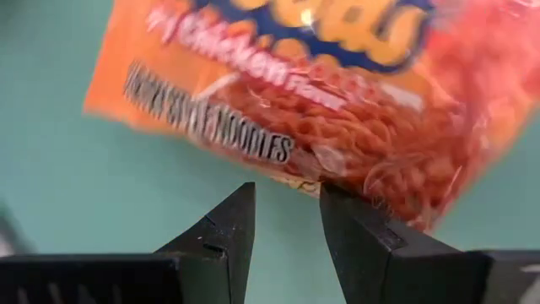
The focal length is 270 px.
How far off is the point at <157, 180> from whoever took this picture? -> 13.8 cm
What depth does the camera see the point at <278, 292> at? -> 12.5 cm
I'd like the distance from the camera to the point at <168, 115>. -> 10.0 cm
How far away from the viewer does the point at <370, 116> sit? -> 8.5 cm
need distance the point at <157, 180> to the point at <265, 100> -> 8.1 cm
